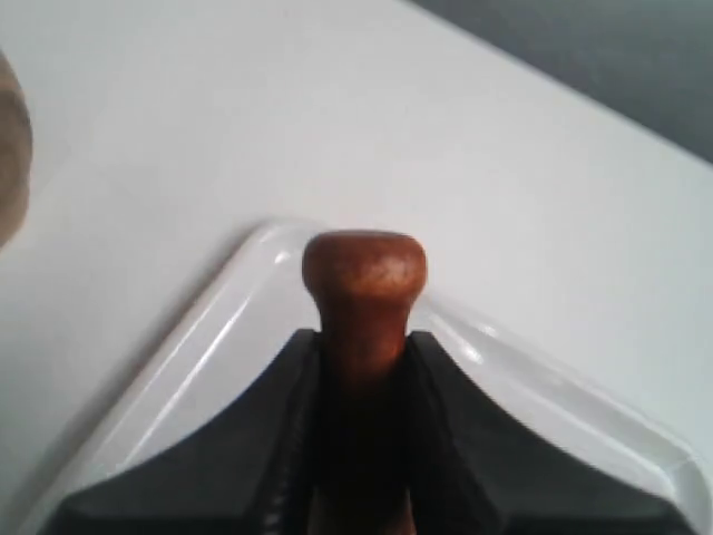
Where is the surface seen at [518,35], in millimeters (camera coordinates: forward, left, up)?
(478, -141, 181)

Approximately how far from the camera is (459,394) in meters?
0.087

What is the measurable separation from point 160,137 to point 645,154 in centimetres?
31.6

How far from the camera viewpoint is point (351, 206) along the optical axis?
0.299 metres

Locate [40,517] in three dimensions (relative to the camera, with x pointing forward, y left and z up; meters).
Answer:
(0.200, 0.114, -0.098)

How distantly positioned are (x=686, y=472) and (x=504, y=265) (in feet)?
0.443

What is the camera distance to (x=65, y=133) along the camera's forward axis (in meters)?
0.273

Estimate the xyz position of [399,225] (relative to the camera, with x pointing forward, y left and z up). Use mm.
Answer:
(302, -24, 11)

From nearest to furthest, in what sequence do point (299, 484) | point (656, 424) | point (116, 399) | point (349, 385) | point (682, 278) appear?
point (299, 484) → point (349, 385) → point (116, 399) → point (656, 424) → point (682, 278)

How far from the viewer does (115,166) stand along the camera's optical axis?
0.893ft

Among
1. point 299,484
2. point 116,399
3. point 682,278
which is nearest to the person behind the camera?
point 299,484

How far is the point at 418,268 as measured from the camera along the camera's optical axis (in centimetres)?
10.5

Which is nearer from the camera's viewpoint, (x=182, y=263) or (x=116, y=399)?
(x=116, y=399)

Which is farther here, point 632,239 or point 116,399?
point 632,239

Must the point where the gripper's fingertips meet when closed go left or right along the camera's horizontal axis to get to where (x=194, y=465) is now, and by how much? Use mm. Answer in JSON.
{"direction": "left", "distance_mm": 20}

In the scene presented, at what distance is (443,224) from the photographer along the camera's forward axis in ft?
1.017

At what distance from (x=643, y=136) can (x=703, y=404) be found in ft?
0.607

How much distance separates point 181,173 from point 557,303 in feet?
0.702

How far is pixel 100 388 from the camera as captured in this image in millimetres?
227

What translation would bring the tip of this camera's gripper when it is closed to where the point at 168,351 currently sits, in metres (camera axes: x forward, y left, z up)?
(0.116, 0.081, -0.012)

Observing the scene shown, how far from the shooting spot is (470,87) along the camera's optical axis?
0.366 m

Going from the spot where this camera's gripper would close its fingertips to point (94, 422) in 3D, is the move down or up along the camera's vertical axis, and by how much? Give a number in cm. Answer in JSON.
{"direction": "down", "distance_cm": 3.7}

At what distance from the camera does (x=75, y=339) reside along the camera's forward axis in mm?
232

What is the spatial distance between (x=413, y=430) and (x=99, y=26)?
312 millimetres

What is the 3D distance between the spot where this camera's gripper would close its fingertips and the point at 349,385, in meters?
0.032

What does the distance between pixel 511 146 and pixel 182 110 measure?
0.201 m

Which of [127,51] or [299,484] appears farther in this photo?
[127,51]
